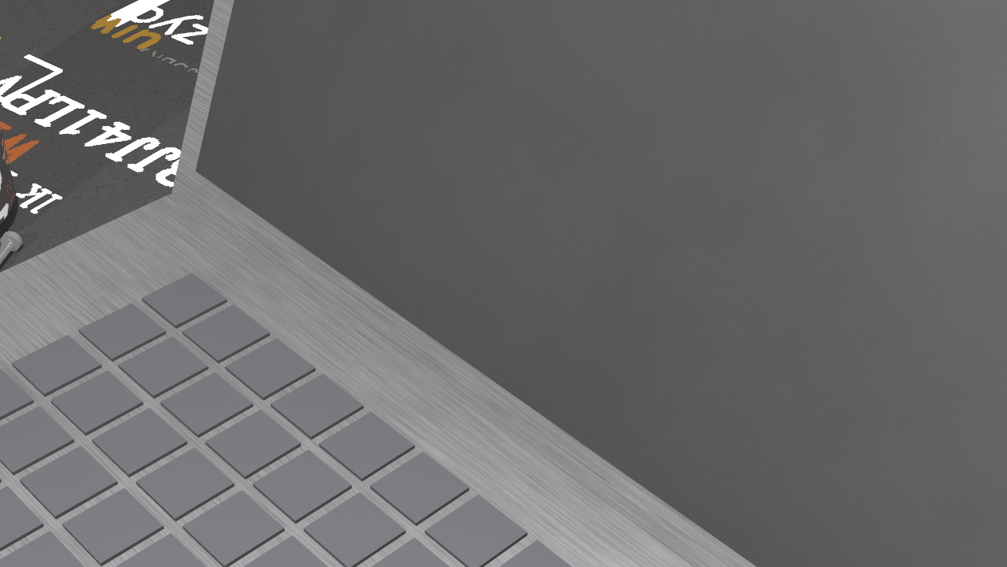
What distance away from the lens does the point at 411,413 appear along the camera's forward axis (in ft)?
1.188

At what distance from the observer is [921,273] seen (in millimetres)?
282

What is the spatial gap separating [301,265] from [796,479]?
15.7 cm

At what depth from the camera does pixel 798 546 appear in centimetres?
30.5

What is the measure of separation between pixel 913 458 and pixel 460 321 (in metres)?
0.120

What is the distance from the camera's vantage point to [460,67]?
0.357m

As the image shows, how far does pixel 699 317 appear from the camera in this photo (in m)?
0.316

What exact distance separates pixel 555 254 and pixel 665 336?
0.114 feet

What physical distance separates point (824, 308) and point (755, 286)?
1.6 cm

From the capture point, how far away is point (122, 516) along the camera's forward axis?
334mm

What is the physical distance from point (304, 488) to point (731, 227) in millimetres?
114

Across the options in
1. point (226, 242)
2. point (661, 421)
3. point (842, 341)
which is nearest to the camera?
point (842, 341)

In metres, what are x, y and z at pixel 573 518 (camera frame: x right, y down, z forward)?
(0.016, 0.052, 0.335)

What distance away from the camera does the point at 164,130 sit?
19.16 inches

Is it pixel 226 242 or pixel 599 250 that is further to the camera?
pixel 226 242

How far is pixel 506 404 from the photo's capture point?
1.170 ft

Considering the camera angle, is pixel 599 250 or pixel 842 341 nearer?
pixel 842 341

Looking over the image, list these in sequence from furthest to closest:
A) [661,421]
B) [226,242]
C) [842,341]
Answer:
[226,242]
[661,421]
[842,341]

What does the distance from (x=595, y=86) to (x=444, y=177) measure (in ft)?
0.167

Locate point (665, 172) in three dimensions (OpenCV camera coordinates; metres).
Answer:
(0.035, -0.024, 0.319)

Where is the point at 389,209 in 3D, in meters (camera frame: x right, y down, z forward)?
(-0.029, -0.019, 0.377)

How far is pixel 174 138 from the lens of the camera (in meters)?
0.482
